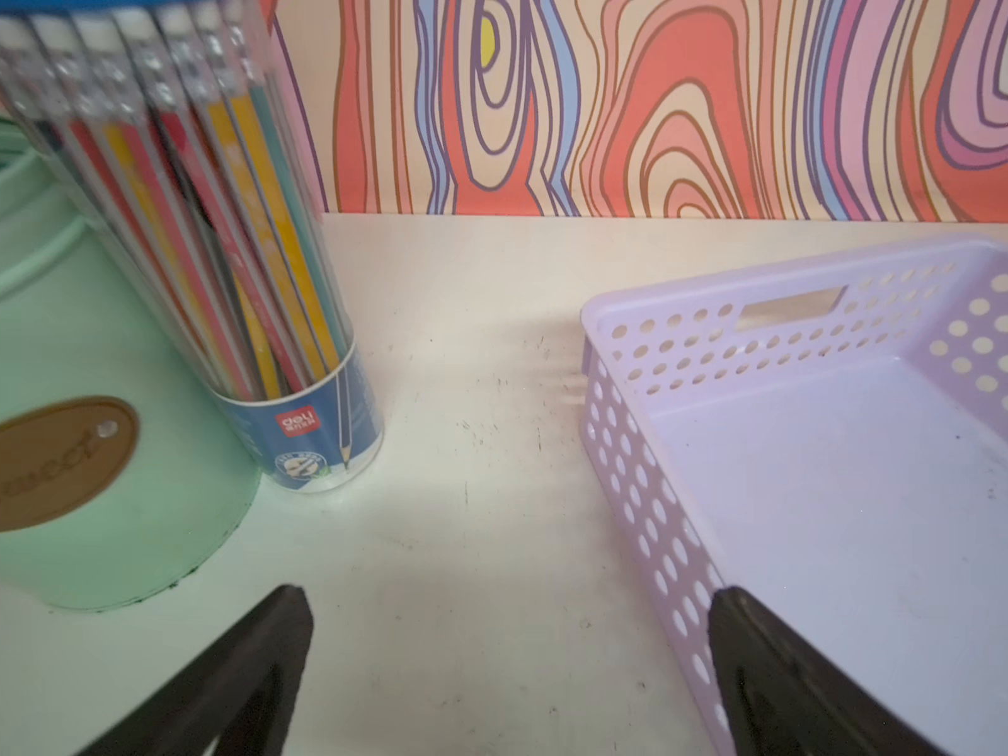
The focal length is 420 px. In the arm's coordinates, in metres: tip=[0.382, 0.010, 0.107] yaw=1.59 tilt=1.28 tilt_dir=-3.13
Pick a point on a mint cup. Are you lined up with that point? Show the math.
Mint cup: at (64, 406)
Spot straight below the gripper: (505, 706)
Offset right in the image ~ -0.139 m
Offset up in the image ~ 0.056 m
Image right, in the arm's axes = (cos(yaw), sin(yaw)) = (cos(1.59), sin(1.59)) = (-0.019, 1.000)
Image up, in the arm's axes = (-sin(yaw), cos(yaw)) = (-1.000, -0.019)
Move = offset right * image right + offset up * image up = -0.139 * (-0.019, 1.000) + 0.056 * (-1.000, -0.019) = (-0.053, -0.140) m
Target = tip + move = (0.382, 0.010) + (-0.053, -0.140) = (0.329, -0.130) m
Length of the move = sqrt((-0.053)**2 + (-0.140)**2) = 0.150 m
Lined up (within 0.02 m)? 0.150 >= 0.02, so no
